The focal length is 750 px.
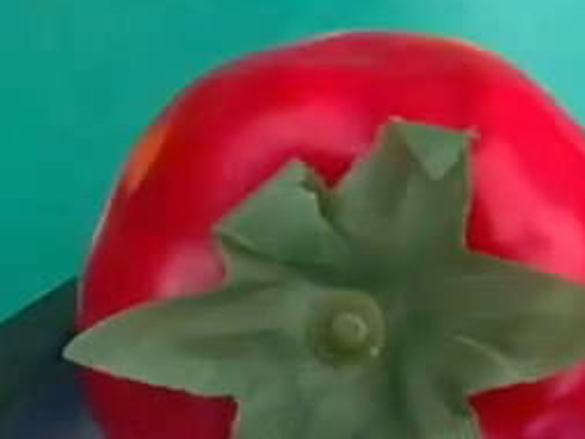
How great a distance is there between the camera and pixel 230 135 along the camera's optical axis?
0.268 feet

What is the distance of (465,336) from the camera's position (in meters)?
0.07

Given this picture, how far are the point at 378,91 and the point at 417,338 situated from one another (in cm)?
2.6

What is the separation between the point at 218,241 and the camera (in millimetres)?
77

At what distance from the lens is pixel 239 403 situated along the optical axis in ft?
0.24

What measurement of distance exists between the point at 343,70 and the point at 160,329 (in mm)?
34

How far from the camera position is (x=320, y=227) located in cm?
7.5

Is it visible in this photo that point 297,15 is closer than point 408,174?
No

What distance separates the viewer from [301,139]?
79 mm

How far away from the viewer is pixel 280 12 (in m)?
0.27

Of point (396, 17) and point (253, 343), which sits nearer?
point (253, 343)

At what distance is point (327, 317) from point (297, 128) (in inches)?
0.79

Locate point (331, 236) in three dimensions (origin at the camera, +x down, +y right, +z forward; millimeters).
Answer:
(2, 4, 75)

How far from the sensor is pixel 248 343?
0.247 feet

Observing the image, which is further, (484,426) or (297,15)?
(297,15)

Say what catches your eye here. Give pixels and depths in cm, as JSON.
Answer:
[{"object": "red tomato", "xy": [364, 299], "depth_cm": 7.5}]

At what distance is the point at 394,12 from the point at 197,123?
0.20 metres

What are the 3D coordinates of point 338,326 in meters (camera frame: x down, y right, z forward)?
(0.010, 0.005, 0.074)
